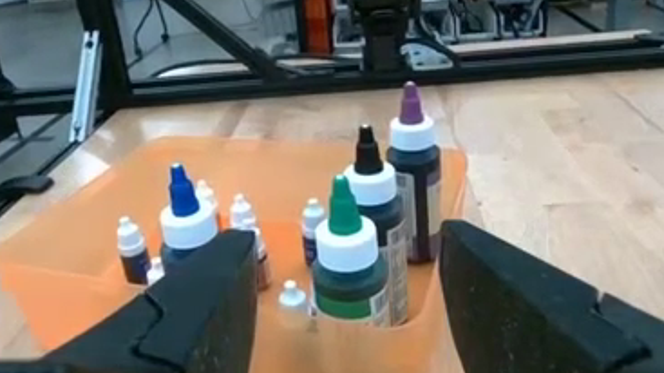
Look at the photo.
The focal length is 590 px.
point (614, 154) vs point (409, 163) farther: Point (614, 154).
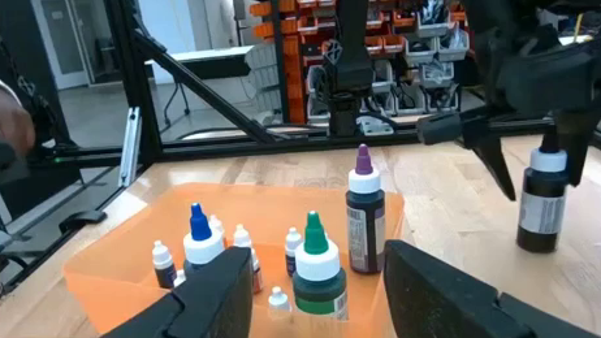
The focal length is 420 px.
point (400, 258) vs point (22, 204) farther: Point (22, 204).
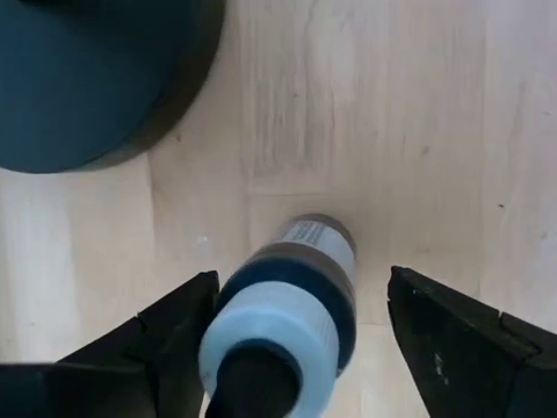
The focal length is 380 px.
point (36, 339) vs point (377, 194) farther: Point (36, 339).
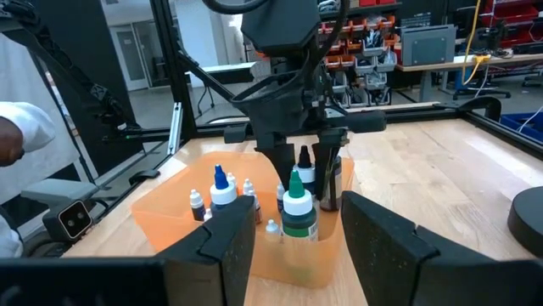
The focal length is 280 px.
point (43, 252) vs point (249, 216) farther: Point (43, 252).
